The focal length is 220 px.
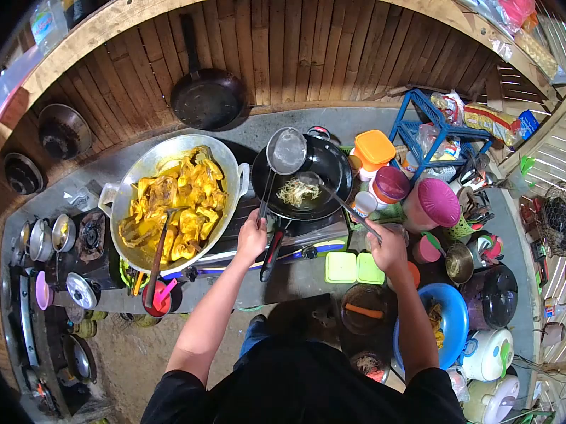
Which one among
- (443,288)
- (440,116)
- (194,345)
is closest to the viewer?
(194,345)

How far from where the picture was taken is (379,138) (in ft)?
2.610

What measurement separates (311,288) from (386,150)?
0.612 m

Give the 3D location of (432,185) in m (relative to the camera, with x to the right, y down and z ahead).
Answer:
(0.579, -0.109, 0.701)

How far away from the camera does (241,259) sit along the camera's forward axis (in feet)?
1.422

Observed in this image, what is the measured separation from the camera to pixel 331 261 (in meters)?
0.735

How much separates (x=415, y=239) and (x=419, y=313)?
1.691ft

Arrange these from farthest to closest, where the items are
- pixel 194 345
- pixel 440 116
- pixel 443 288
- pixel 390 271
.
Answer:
pixel 443 288 > pixel 440 116 > pixel 390 271 > pixel 194 345

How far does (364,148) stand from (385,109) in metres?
0.208

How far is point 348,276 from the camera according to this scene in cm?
69.1

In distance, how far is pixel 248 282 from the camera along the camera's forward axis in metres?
0.790

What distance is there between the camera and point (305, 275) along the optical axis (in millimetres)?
777

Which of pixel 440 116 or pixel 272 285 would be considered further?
pixel 272 285

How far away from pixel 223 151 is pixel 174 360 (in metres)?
0.580

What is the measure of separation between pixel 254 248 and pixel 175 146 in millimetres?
525

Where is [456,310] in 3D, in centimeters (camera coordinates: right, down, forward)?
(69.1, 39.6, 59.8)

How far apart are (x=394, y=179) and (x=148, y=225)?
907 millimetres

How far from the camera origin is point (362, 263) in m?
0.719

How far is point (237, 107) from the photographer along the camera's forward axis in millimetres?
634

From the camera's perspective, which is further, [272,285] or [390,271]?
[272,285]

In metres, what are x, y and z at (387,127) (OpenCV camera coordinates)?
(0.468, -0.388, 0.851)

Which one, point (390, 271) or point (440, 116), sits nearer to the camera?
point (390, 271)

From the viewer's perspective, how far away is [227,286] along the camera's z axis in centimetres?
39.0
